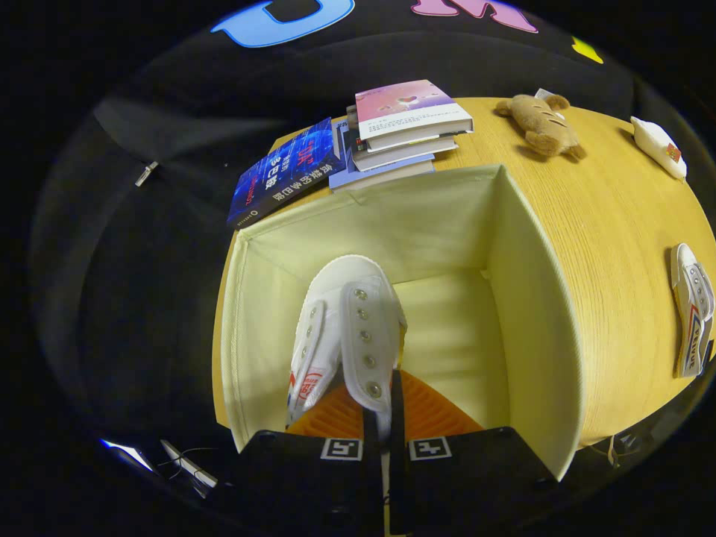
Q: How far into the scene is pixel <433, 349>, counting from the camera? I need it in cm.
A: 23.4 cm.
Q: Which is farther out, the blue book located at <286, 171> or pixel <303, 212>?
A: The blue book located at <286, 171>.
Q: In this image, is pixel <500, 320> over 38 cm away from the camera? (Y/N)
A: N.
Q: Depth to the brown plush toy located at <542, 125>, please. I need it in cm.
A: 23.9 cm.
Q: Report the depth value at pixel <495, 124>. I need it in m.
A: 0.343 m.
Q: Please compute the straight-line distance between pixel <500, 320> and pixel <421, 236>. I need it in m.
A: 0.129 m.
